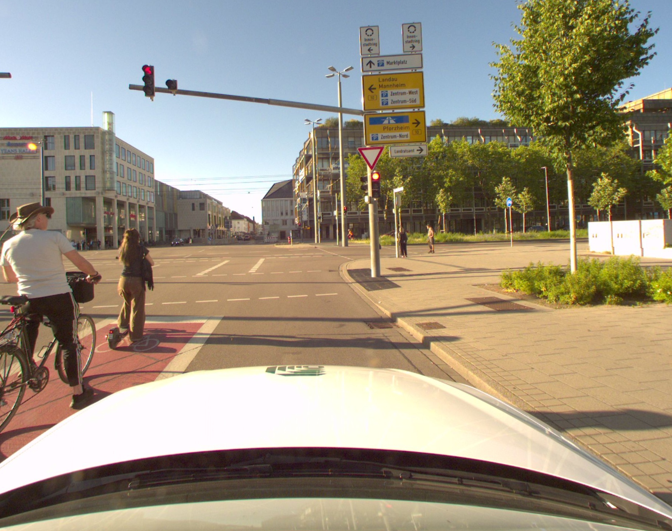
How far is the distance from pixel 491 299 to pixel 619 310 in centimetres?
183

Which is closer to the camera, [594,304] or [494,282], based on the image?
[594,304]

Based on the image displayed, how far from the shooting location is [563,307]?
6588 mm

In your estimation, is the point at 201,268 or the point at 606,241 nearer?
the point at 201,268

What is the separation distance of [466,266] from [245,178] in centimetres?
2476

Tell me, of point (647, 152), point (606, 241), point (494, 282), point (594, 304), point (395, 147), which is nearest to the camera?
point (594, 304)

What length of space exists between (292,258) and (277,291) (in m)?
10.6

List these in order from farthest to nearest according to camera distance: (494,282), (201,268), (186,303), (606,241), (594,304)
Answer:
(606,241) > (201,268) > (494,282) > (186,303) > (594,304)

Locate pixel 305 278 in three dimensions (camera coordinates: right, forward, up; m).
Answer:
(-1.01, 11.32, -0.41)

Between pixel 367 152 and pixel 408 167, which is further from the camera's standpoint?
pixel 408 167

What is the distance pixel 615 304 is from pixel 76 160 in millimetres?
70817

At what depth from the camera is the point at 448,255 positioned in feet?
62.0

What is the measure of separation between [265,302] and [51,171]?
67640 mm

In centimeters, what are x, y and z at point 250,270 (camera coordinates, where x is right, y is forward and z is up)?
(-345, 1388, -20)

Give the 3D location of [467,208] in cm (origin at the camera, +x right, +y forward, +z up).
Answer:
(2505, 7243, 1110)

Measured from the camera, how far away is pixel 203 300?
785 centimetres

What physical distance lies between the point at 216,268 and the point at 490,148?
56248 mm

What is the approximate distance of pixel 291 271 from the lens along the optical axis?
13.4m

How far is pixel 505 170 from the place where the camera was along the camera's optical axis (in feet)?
201

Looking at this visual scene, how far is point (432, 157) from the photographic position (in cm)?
6369

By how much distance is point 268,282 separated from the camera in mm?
10554

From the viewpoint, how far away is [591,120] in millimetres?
7584

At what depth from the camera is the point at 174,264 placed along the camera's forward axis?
16995 millimetres
